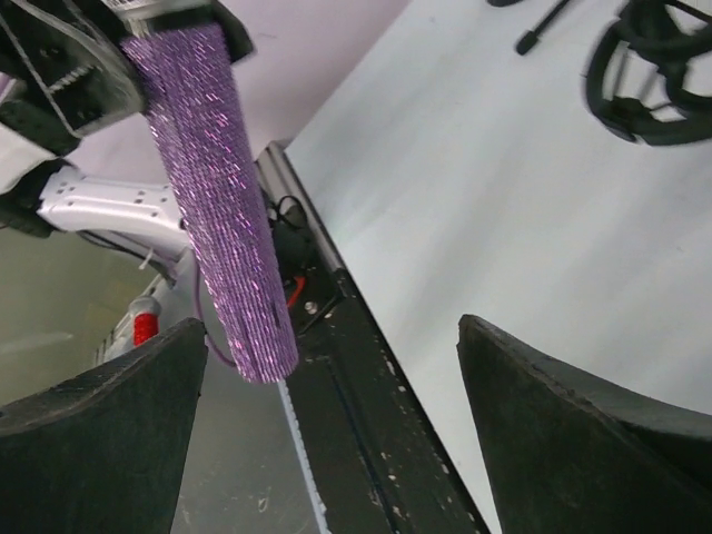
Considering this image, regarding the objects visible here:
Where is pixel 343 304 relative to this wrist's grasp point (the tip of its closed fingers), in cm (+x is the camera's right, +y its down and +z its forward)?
(-0.7, 2.1, 35.6)

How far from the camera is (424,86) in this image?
0.577 metres

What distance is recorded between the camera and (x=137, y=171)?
760 millimetres

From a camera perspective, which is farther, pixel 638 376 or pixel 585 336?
pixel 585 336

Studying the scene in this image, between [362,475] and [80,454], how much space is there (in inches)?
14.02

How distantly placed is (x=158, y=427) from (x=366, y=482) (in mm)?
321

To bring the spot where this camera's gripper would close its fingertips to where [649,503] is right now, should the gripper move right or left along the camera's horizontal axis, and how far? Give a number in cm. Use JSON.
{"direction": "right", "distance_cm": 4.5}

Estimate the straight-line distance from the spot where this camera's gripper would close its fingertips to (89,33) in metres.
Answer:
0.146

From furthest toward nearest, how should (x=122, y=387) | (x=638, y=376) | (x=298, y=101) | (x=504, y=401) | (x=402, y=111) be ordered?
1. (x=298, y=101)
2. (x=402, y=111)
3. (x=638, y=376)
4. (x=504, y=401)
5. (x=122, y=387)

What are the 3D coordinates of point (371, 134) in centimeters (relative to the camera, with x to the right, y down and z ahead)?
(1.8, -17.0, 61.3)

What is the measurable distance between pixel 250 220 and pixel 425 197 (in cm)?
30.0

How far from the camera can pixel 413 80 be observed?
599 mm

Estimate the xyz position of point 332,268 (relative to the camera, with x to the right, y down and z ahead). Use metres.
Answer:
(-0.028, 0.002, 0.544)

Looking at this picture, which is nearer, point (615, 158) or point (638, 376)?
point (638, 376)

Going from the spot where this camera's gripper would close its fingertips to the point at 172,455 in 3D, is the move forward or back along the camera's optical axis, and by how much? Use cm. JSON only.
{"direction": "back", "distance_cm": 3.6}

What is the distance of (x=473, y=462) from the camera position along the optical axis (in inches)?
13.42

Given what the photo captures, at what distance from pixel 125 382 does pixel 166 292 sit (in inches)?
32.48

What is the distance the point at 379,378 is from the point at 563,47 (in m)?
0.349

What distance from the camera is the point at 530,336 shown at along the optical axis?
35.3 centimetres

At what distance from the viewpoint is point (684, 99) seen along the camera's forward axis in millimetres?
167

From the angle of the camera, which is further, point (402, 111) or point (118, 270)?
point (118, 270)

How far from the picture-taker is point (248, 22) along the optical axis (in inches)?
27.02

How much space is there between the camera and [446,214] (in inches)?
18.19

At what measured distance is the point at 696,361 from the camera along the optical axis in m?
0.279

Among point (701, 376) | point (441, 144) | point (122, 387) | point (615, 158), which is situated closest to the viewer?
point (122, 387)

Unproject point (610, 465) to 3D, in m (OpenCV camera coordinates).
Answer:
(0.036, 0.028, 0.070)

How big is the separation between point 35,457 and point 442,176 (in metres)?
0.462
